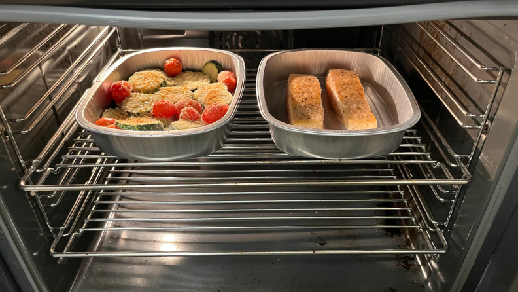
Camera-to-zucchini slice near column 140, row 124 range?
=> Around 0.491 m.
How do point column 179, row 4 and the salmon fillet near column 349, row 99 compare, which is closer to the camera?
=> Point column 179, row 4.
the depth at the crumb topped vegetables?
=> Around 0.564 m.
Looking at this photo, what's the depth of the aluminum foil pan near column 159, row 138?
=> Around 0.467 m.
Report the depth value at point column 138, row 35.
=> Around 0.655 m.
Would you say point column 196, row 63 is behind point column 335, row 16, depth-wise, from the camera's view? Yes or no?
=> Yes.
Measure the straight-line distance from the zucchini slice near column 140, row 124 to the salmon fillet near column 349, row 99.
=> Around 0.224 m.
